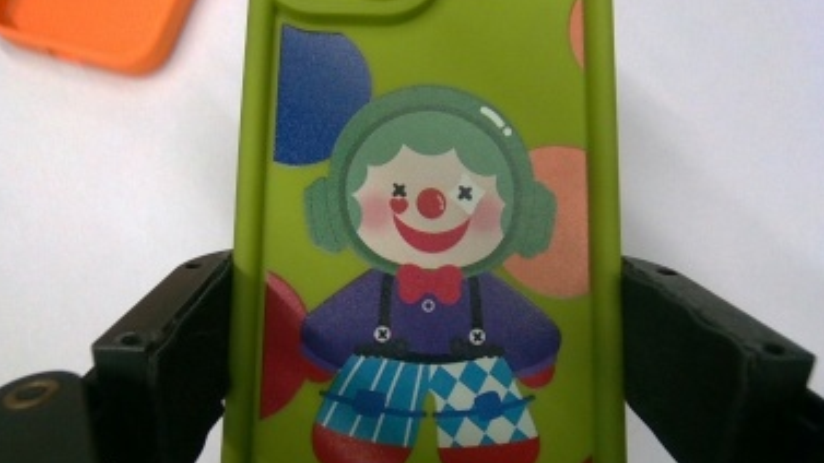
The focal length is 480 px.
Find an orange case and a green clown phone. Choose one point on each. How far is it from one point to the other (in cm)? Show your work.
Orange case: pixel (108, 22), depth ≈ 18.7 cm
Green clown phone: pixel (427, 389), depth ≈ 7.6 cm
Offset in the image plane ≈ 15.9 cm
Depth offset = 18.7 - 7.6 = 11.1 cm
Distance = sqrt(offset in the image plane^2 + depth offset^2) = sqrt(15.9^2 + 11.1^2) = 19.4 cm
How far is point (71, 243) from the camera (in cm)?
17.0
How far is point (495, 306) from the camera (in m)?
0.08
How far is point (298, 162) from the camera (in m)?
0.08
